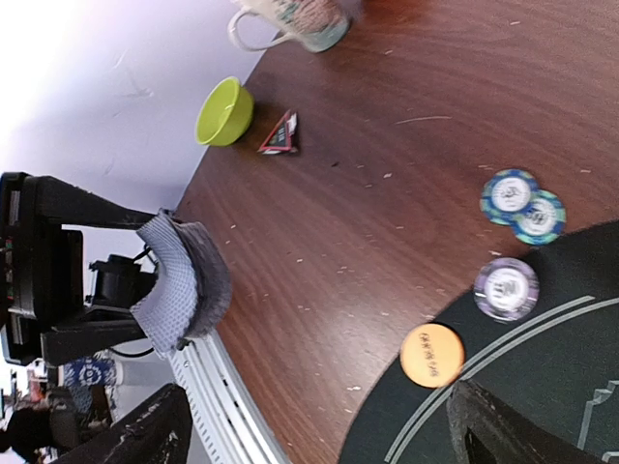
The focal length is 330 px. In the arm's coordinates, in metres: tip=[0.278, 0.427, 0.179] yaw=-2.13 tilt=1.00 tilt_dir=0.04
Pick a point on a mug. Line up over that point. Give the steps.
Mug: at (316, 23)
Where the gripper would land: (468, 363)
Gap right in the image ≈ -0.086 m
Gap up in the image ≈ 0.384 m
Image right, in the arm's axes = (cos(yaw), sin(yaw)) = (cos(-2.13), sin(-2.13)) = (-0.531, -0.848)
Image up, in the arm's axes = (-sin(yaw), cos(yaw)) = (0.848, -0.531)
Move = gap right × image right + gap up × image up = -0.086 × (-0.531, -0.848) + 0.384 × (0.848, -0.531) = (0.371, -0.131) m
Goal = tip + move = (0.278, 0.427) + (0.371, -0.131) = (0.649, 0.296) m
Distance to move = √(0.371² + (-0.131)²) = 0.393 m
Lined up to begin with (within 0.02 m)? 0.393 ≥ 0.02, so no
